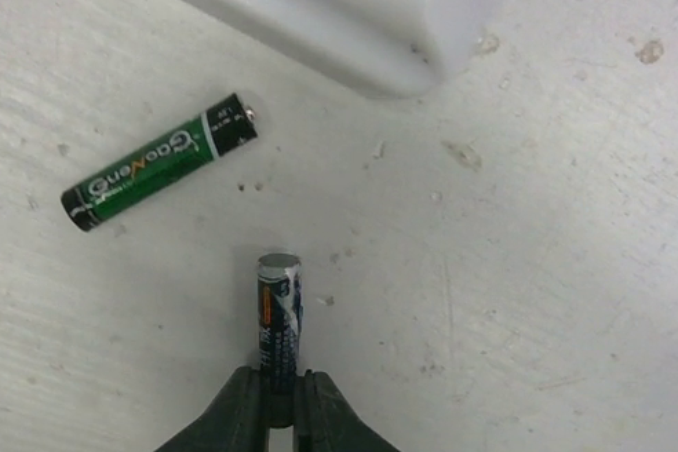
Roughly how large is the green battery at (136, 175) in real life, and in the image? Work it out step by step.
Real size ≈ 4.3 cm
Endpoints: (67, 214), (251, 111)
Apparent size = √((251 - 67)² + (214 - 111)²) = 211 px
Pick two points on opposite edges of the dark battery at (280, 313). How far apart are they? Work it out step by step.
Real size ≈ 3.3 cm
Endpoints: (280, 254), (280, 393)
Apparent size = 393 - 254 = 139 px
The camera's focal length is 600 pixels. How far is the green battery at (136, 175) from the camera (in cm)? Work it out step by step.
Depth = focal length × real size / apparent size = 600 × 4.3 / 211 = 12.2 cm
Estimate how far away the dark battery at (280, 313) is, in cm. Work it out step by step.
Depth = focal length × real size / apparent size = 600 × 3.3 / 139 = 14.2 cm
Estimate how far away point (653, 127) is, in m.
0.135
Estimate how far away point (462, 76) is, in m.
0.127
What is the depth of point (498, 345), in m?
0.155
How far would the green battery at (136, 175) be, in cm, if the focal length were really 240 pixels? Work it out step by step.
Depth = focal length × real size / apparent size = 240 × 4.3 / 211 = 4.9 cm
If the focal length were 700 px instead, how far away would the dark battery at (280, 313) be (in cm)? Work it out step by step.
Depth = focal length × real size / apparent size = 700 × 3.3 / 139 = 16.6 cm
